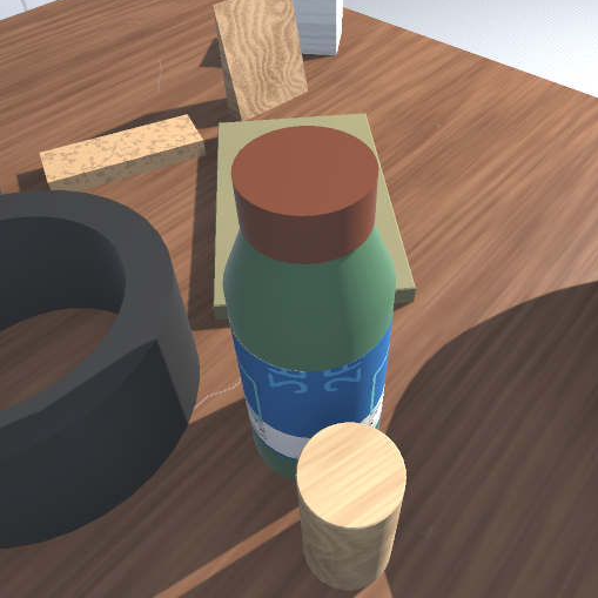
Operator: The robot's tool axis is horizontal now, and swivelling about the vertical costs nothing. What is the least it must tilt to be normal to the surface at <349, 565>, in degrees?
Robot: 0
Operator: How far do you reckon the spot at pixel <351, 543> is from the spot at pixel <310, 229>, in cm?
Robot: 7.4
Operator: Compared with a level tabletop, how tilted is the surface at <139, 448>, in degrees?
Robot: 90
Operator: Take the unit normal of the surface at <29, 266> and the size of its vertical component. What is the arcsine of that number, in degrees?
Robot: 0
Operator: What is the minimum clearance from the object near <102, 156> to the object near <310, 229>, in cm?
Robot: 14.0
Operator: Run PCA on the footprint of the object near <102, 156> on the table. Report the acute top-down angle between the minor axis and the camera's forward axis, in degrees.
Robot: 25
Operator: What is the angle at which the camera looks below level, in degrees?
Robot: 50
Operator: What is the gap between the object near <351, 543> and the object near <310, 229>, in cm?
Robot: 0.5
